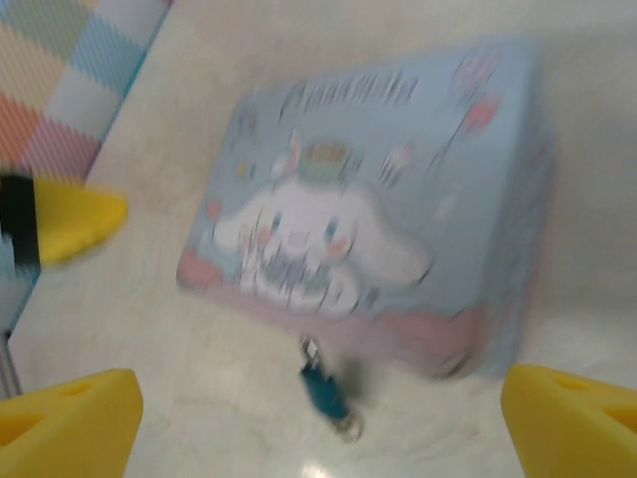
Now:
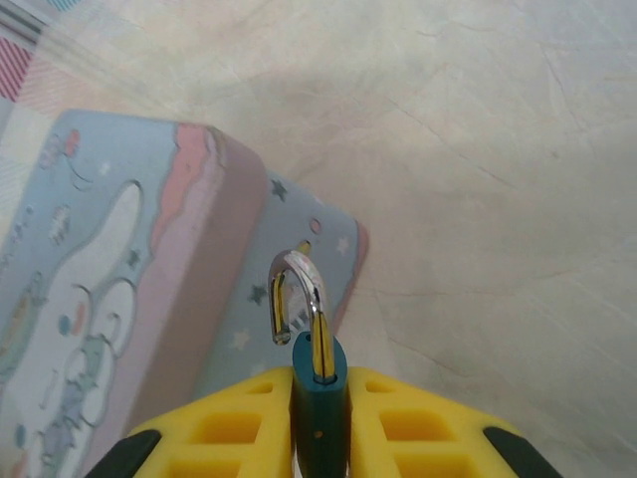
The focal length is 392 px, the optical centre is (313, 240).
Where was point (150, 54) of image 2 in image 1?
out of view
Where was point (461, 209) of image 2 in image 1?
out of view
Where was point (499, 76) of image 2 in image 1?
out of view
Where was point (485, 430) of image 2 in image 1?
on the gripper
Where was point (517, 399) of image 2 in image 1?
out of view
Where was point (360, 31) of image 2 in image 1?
out of view
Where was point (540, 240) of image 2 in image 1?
out of view
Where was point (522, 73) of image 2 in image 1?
out of view
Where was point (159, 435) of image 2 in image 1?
on the gripper
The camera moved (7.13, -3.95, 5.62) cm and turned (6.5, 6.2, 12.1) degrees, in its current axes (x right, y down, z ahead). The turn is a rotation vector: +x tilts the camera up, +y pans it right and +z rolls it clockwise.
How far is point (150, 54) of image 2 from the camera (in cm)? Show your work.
Match in image 1: out of view, so can't triangulate
Estimated depth ≈ 31.7 cm
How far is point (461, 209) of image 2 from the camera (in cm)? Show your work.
Match in image 1: out of view, so can't triangulate
Estimated depth ≈ 13.1 cm
